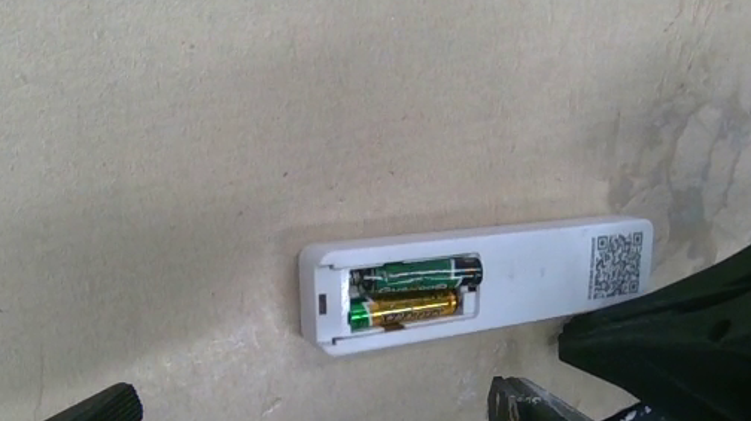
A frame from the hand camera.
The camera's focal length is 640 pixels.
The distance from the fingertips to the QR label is 0.158 m.
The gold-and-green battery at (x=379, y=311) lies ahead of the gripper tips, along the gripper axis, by 0.054 m.
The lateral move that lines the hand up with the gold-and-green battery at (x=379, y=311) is 0.016 m to the right.
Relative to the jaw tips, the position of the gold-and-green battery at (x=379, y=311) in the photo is higher.
